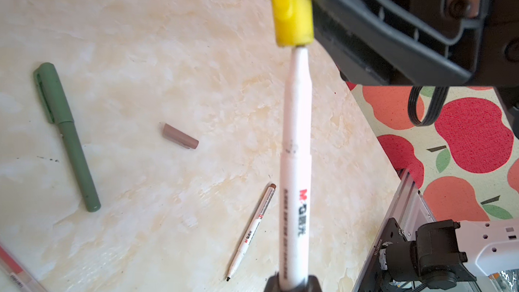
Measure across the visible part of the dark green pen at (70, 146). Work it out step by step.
Real size ≈ 13.6 cm
Edges: (41, 65), (94, 211)
Apparent size = sqrt((94 - 41)^2 + (211 - 65)^2) = 155 px
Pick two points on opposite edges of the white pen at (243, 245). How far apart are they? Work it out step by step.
Real size ≈ 13.1 cm
Edges: (228, 280), (273, 183)
Apparent size = sqrt((273 - 228)^2 + (280 - 183)^2) = 107 px
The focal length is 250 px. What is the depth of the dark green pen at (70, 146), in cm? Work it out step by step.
Distance from the camera = focal length * real size / apparent size = 250 * 13.6 / 155 = 21.9 cm
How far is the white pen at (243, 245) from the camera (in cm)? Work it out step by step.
Distance from the camera = focal length * real size / apparent size = 250 * 13.1 / 107 = 30.6 cm
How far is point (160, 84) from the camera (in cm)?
31.0
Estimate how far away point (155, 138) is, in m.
0.283
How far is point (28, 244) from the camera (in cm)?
19.1
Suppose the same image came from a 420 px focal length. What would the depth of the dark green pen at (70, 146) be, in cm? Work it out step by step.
Distance from the camera = focal length * real size / apparent size = 420 * 13.6 / 155 = 36.9 cm
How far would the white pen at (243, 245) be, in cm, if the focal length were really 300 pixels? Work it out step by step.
Distance from the camera = focal length * real size / apparent size = 300 * 13.1 / 107 = 36.7 cm
